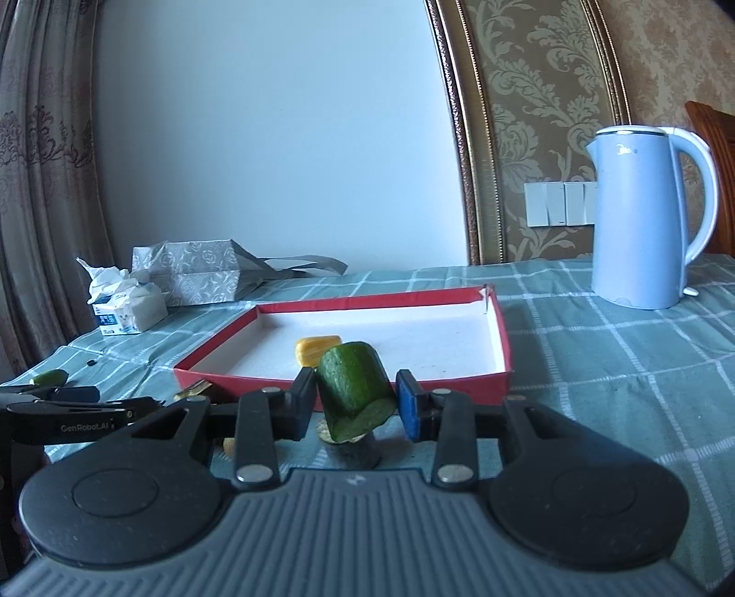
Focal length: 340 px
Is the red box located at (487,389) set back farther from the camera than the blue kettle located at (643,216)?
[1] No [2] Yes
1
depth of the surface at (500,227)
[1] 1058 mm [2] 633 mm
2
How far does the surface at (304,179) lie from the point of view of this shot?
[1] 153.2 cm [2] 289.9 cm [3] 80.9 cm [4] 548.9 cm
3
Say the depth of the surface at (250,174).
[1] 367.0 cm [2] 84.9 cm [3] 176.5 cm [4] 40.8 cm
2
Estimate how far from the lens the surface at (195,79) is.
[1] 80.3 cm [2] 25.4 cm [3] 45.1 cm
1
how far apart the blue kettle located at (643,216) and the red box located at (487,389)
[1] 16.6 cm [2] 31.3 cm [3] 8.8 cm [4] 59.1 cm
2
